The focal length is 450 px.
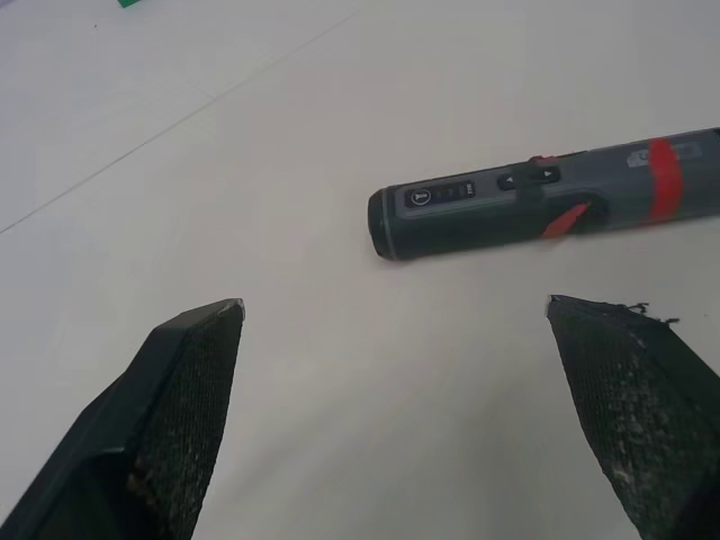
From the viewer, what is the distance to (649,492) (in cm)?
6.6

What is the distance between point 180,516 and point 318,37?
13.09 inches

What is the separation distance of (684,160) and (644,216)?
2.4 cm

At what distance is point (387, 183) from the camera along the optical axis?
229 millimetres

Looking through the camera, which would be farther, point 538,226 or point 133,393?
point 538,226

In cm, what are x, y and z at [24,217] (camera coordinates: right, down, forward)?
(-24.3, -3.9, 31.4)

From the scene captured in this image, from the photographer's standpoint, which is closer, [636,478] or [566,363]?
[636,478]

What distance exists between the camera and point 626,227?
0.188 m

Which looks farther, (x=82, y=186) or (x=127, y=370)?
(x=82, y=186)

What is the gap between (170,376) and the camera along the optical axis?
0.064 m

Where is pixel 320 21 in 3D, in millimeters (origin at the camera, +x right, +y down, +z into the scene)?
(-32, -191, 335)

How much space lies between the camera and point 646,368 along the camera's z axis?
0.219 feet

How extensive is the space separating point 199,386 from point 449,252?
14.2 centimetres

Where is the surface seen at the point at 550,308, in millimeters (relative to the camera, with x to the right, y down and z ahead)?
(43, 9, 101)

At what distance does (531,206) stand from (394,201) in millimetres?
56

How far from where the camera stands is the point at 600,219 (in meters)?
0.176

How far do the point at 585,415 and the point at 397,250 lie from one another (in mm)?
117

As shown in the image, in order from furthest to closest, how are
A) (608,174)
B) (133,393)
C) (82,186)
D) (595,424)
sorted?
1. (82,186)
2. (608,174)
3. (595,424)
4. (133,393)

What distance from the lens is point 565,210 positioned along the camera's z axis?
0.175m

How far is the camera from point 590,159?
0.177m

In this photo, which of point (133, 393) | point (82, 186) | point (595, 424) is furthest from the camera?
point (82, 186)

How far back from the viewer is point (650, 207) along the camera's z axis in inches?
6.77

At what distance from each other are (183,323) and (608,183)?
16.3cm
